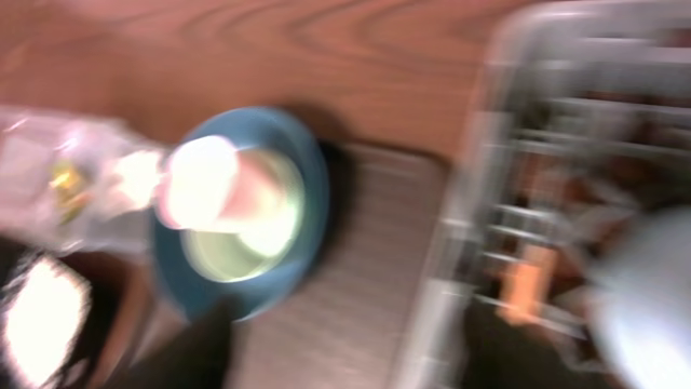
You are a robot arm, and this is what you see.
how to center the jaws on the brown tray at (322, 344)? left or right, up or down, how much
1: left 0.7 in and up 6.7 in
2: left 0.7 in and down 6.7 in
2: left 0.7 in and down 6.7 in
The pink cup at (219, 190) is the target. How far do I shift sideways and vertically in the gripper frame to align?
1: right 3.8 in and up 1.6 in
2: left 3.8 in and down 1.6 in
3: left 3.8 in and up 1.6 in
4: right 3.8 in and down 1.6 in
2: left 3.8 in and down 1.6 in
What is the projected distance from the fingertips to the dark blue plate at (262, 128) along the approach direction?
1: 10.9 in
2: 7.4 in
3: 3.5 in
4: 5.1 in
1: 10.9 in
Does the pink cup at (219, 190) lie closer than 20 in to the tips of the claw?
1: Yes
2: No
1: Yes
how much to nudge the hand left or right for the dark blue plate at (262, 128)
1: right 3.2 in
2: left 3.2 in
2: left 3.2 in
